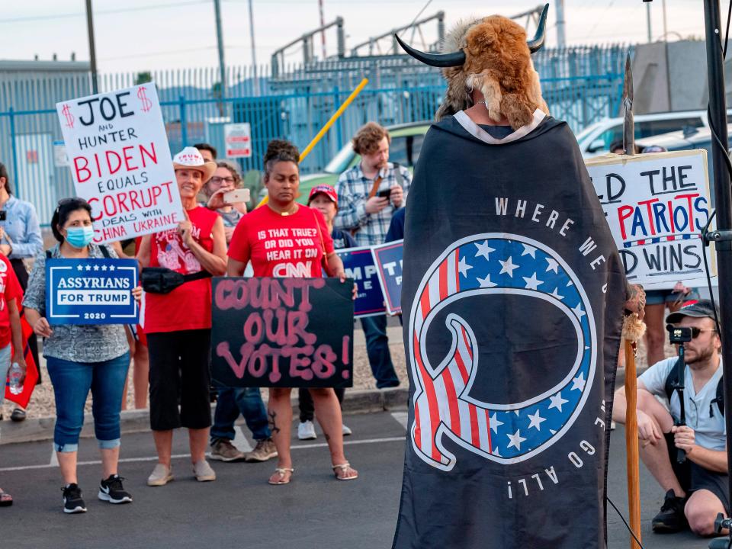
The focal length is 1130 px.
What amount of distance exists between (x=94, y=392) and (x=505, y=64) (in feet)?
11.6

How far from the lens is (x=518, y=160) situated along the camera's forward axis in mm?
4066

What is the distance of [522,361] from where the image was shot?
13.6 feet

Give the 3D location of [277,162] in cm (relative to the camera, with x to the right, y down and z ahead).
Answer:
(-53, -67, 684)

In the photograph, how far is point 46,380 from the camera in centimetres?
1046

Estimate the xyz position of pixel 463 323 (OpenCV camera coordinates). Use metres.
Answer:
(0.36, 0.18, 4.16)

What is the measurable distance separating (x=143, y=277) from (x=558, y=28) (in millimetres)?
23913

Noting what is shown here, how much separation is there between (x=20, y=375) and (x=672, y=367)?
12.1ft

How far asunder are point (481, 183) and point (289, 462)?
10.9 feet

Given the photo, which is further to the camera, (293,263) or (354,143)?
(354,143)

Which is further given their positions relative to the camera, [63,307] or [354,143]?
[354,143]

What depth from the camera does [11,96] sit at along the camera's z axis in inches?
872

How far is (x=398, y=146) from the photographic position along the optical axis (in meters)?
16.5

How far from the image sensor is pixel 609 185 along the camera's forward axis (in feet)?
16.1

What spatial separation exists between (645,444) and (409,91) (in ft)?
52.6

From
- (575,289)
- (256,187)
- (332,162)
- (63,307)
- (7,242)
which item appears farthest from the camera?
(256,187)

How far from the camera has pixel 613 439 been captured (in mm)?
7605

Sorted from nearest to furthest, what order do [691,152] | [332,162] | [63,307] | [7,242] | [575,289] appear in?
1. [575,289]
2. [691,152]
3. [63,307]
4. [7,242]
5. [332,162]

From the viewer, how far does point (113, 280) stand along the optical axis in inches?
262

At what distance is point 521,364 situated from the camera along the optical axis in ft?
13.6

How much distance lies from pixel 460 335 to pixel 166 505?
9.86ft

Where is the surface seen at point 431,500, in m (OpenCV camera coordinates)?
(0.24, 0.83, 4.16)

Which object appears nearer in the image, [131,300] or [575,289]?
[575,289]
